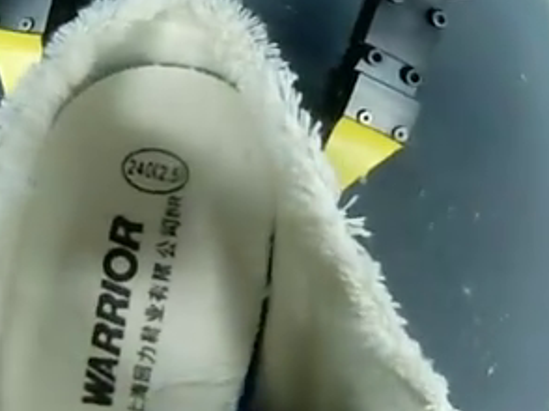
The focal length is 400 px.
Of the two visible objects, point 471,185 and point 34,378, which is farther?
point 471,185

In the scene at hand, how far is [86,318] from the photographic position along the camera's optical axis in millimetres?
90

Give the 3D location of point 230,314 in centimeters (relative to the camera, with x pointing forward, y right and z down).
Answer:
(10.1, -1.1, 2.9)

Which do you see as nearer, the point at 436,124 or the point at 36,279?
the point at 36,279

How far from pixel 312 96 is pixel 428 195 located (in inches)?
2.29

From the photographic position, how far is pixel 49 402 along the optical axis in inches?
3.16

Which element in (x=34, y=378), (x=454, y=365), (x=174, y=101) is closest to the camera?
(x=34, y=378)

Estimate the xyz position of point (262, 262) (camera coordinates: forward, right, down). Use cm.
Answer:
(10.2, -0.3, 1.5)

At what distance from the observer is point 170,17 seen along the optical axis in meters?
0.09

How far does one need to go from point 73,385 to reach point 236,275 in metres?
0.05

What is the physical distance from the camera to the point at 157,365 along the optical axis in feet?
0.31

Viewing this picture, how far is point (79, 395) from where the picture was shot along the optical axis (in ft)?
0.28

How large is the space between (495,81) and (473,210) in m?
0.08

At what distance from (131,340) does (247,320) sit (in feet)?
0.10

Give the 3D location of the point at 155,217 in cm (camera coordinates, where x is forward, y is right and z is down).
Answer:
(10.1, -3.1, 0.3)

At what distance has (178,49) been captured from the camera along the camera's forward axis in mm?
100

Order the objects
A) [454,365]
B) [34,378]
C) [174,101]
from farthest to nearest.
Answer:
[454,365]
[174,101]
[34,378]

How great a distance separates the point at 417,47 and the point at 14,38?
0.357 ft

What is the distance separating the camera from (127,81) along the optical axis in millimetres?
100

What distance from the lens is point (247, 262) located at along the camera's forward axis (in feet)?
0.34

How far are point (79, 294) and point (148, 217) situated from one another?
0.090ft

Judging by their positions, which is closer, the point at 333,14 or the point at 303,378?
the point at 303,378

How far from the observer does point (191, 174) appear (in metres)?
0.10
